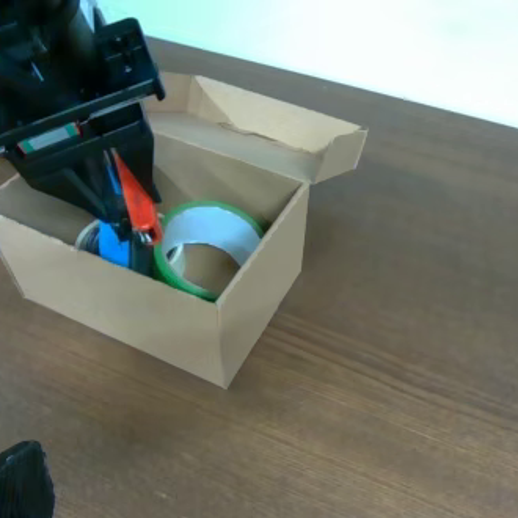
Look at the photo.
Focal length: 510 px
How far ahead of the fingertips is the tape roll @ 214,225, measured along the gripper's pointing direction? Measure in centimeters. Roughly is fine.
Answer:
I'd say 33 centimeters.
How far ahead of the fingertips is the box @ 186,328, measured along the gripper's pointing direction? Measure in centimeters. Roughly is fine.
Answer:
I'd say 22 centimeters.
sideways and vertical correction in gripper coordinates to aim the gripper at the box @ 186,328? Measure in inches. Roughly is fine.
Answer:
It's 3 inches left and 4 inches down.
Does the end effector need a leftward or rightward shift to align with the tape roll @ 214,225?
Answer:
Pretty sure it's left.
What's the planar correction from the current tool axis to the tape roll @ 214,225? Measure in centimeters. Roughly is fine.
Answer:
Move 7 centimeters left and 6 centimeters down.
